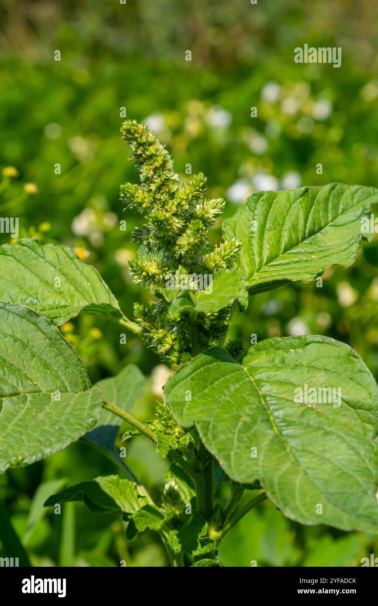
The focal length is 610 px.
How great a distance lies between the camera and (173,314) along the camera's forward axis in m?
0.67

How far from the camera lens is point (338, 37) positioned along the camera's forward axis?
22.6ft

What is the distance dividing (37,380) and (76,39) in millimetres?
5627

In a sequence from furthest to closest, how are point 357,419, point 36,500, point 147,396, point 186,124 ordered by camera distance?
point 186,124 → point 147,396 → point 36,500 → point 357,419

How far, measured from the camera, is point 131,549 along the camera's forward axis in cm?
173

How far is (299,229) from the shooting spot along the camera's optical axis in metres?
0.89

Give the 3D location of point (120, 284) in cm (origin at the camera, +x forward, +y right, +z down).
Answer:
(222, -25, -7)

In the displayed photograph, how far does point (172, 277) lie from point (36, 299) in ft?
0.70

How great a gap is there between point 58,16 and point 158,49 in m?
1.74

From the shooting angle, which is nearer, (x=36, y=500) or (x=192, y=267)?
(x=192, y=267)

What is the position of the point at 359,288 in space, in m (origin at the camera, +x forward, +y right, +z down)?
(2.40, 0.67, -0.06)

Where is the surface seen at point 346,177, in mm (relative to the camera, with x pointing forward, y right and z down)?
(2711, 705, -560)

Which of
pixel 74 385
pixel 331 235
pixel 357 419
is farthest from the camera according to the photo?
pixel 331 235

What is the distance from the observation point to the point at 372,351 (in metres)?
2.26

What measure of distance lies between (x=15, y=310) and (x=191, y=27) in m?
6.65

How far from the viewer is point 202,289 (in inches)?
30.0

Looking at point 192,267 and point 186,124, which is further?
point 186,124

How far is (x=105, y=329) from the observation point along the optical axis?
223 centimetres

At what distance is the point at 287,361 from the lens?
0.70 meters

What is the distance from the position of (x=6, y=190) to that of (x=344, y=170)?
1525 mm

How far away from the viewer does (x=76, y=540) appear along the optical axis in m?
1.61

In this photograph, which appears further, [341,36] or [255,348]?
[341,36]

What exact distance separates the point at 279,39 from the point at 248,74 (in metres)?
1.66
